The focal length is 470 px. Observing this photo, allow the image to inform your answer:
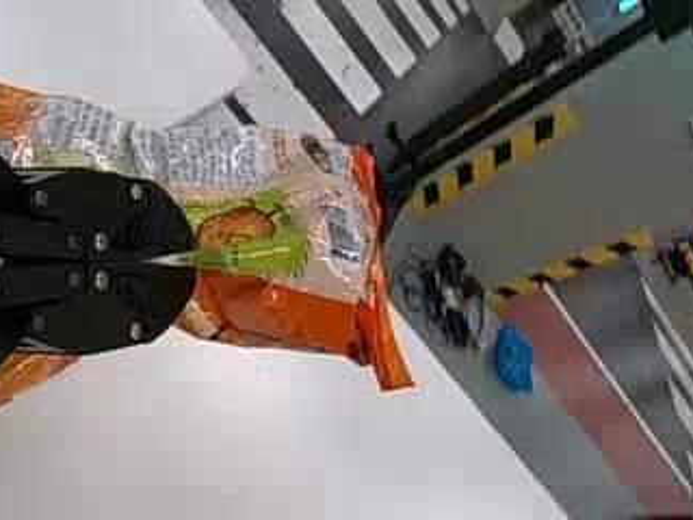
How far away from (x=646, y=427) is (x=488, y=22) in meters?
4.73

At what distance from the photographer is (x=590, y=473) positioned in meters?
2.57

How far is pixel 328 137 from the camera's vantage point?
2017 mm

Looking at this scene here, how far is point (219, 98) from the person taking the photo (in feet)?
1.45

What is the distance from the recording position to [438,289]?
6.877 feet

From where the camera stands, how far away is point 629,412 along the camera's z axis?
3.50m

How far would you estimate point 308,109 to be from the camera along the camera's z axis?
1993 millimetres

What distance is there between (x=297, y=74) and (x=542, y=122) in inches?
41.34

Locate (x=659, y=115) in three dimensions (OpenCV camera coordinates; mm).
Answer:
(1156, -534, 1736)

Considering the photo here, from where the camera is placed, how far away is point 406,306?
75.18 inches

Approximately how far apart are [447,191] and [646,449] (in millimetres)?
2786

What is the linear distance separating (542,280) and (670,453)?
2801 mm

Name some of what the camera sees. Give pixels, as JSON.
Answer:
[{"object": "snack bag", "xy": [297, 315]}]

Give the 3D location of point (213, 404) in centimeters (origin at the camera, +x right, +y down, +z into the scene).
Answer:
(-10.3, 11.2, 36.3)

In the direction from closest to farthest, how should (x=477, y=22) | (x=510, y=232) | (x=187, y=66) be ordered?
(x=187, y=66) < (x=510, y=232) < (x=477, y=22)

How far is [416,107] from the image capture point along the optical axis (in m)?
2.93

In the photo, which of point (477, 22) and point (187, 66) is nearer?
point (187, 66)

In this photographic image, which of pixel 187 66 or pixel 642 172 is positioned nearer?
pixel 187 66
